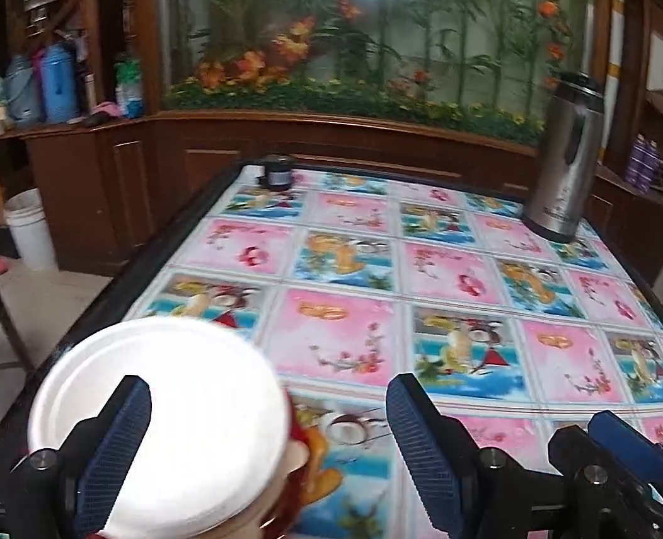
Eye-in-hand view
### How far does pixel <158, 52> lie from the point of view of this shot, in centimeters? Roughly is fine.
125

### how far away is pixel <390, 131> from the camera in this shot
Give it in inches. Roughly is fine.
53

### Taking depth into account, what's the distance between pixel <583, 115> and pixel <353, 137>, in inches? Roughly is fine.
38

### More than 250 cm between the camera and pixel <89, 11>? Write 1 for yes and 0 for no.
0

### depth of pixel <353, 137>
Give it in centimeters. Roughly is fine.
137

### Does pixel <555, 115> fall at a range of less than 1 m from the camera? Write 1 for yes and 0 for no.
1

